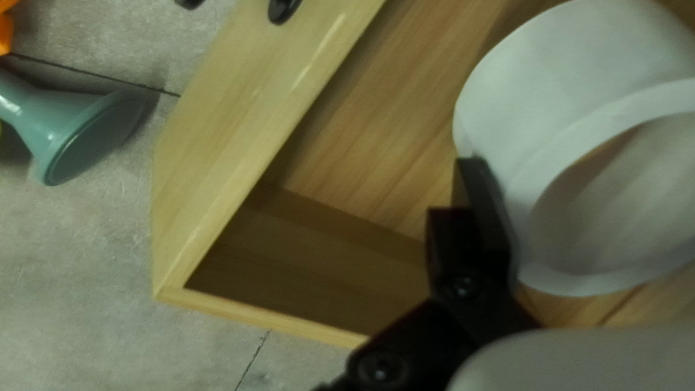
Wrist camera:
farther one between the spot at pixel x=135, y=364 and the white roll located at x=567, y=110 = spot at pixel x=135, y=364
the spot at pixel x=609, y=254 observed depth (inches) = 6.4
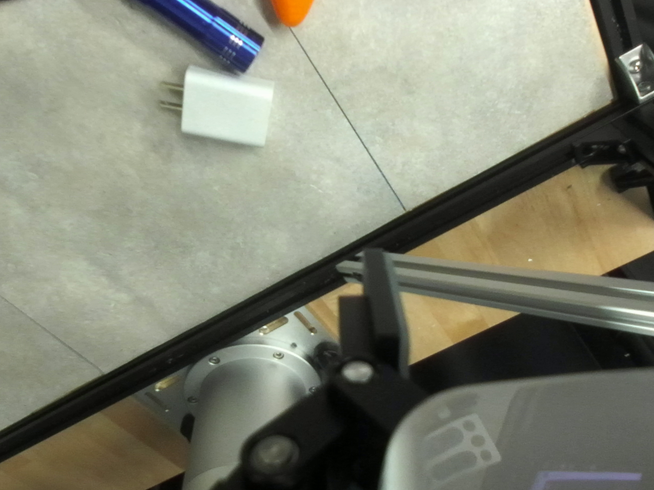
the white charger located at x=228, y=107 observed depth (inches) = 13.0
